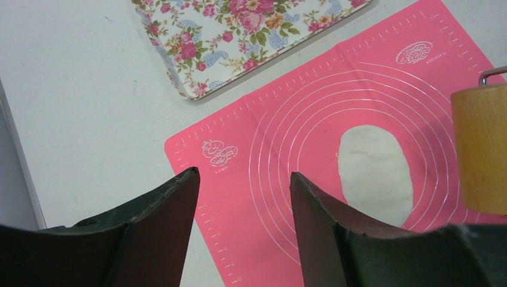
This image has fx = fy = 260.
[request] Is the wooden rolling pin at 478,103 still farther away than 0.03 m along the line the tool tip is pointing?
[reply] Yes
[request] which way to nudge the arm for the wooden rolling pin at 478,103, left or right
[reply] right
